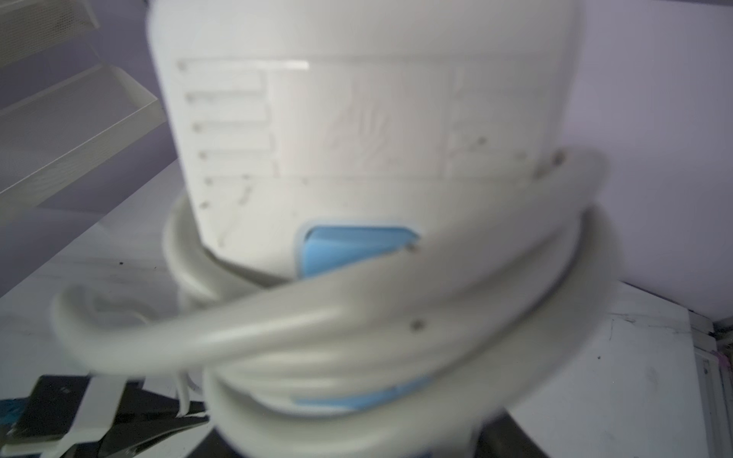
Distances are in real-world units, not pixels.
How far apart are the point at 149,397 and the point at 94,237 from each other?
0.531 m

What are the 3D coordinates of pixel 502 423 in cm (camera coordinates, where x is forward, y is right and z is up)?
(6.3, 3.4, -4.6)

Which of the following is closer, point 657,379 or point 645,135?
point 645,135

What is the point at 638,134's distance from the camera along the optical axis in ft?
1.010

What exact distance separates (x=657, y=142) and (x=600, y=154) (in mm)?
50

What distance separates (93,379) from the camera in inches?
7.60

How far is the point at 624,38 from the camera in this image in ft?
0.852

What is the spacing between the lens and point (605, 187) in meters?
0.365

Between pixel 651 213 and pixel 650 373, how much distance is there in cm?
21.8

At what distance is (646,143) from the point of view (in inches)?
12.22

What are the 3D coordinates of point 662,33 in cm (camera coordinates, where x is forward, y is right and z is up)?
(24.6, 28.8, 16.9)

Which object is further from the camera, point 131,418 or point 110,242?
point 110,242

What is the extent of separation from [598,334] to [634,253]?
13.5cm

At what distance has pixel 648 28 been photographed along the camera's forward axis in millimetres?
247

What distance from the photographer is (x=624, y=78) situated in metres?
0.280

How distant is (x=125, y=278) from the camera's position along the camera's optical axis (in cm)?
50.8

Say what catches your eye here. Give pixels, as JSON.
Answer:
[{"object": "pale cord", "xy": [357, 328]}, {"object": "light-blue panel", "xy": [349, 246]}]

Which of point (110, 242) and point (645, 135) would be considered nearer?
point (645, 135)
